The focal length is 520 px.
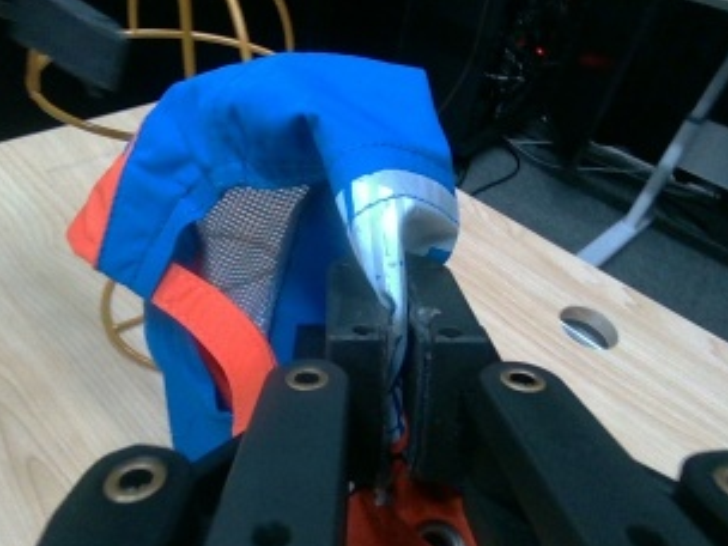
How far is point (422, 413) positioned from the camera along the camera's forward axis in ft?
0.262

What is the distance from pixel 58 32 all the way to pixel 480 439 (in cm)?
20.9

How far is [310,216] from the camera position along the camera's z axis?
123mm

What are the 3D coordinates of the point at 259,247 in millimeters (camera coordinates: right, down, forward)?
(-26, -6, 129)

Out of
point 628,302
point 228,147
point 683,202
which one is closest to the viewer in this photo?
point 228,147

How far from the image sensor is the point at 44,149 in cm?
53.2

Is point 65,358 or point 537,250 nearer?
point 65,358

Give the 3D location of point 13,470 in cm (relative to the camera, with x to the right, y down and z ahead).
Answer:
(-20.3, 11.5, 28.7)

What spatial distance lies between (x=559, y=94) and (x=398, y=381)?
201.3 cm

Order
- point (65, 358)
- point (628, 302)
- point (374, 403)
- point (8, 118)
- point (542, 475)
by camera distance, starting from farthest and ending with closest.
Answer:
1. point (8, 118)
2. point (628, 302)
3. point (65, 358)
4. point (374, 403)
5. point (542, 475)

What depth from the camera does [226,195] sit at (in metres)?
0.127

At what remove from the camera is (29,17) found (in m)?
0.186

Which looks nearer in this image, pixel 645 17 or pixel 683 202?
pixel 645 17

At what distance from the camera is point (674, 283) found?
1573 mm

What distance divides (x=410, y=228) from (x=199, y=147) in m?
0.057

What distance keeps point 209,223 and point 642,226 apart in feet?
6.003

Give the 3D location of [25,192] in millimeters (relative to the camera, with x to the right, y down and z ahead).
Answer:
(-322, -76, 473)

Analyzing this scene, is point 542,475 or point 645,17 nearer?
point 542,475

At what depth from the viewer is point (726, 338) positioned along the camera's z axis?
1427mm

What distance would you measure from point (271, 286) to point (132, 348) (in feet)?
0.905

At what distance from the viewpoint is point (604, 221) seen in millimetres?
1749

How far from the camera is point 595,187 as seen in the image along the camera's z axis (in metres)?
1.898
